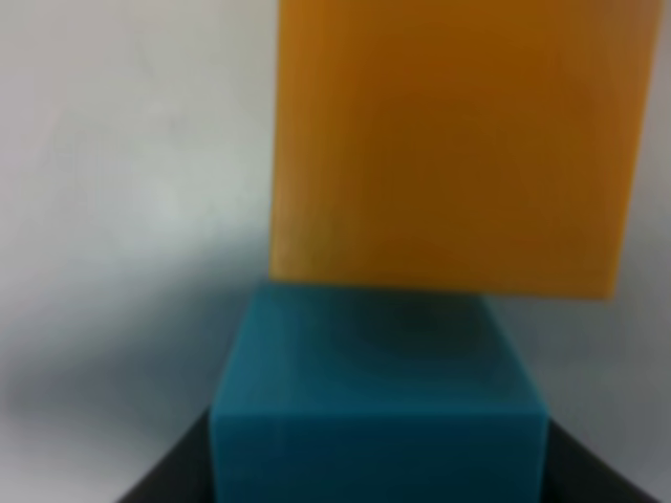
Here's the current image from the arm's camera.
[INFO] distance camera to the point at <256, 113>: 0.112 meters.
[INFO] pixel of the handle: No handle in view.
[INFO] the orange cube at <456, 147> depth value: 0.077 meters.
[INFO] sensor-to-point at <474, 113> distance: 0.076 meters.
